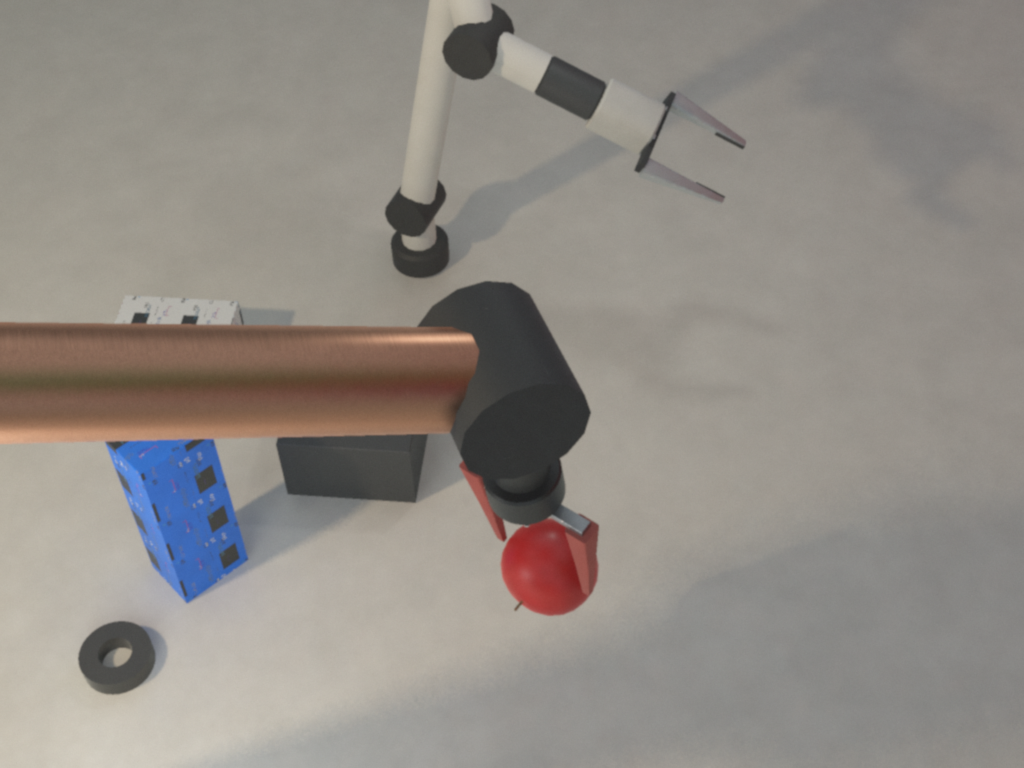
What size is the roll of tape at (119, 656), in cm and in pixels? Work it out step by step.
True size ≈ 6.7 cm
Endpoints: (83, 674), (150, 641)
Size in the image = √((150 − 83)² + (674 − 641)²) = 75 px
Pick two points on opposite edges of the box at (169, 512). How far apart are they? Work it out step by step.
True size ≈ 9.3 cm
Endpoints: (137, 525), (228, 490)
Size in the image = √((228 − 137)² + (525 − 490)²) = 97 px
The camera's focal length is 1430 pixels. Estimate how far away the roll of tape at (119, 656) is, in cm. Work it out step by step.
Distance = focal length × true size ÷ size in the image = 1430 × 6.7 ÷ 75 = 127.7 cm
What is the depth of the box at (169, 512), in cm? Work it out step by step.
Distance = focal length × true size ÷ size in the image = 1430 × 9.3 ÷ 97 = 137.1 cm
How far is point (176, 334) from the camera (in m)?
0.863
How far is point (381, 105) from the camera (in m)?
1.912
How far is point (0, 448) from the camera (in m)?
1.540
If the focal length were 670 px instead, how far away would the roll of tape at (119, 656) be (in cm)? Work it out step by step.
Distance = focal length × true size ÷ size in the image = 670 × 6.7 ÷ 75 = 59.9 cm
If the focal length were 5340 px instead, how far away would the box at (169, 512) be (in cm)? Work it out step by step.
Distance = focal length × true size ÷ size in the image = 5340 × 9.3 ÷ 97 = 512.0 cm
